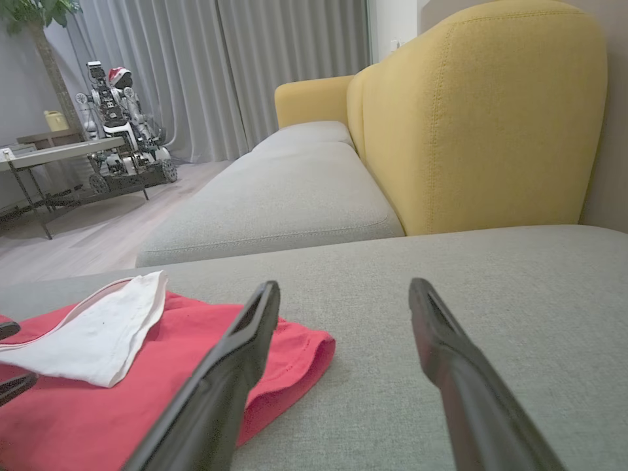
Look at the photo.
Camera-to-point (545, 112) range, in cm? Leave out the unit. 43.0
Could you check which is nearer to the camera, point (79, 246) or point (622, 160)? point (622, 160)
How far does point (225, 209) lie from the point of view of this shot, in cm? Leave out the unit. 70.7
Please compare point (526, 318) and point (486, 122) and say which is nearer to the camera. point (526, 318)
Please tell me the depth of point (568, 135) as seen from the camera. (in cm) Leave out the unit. 43.6
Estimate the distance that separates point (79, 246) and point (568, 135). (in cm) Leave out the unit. 202.9
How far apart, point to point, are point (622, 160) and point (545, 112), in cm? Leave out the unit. 12.8
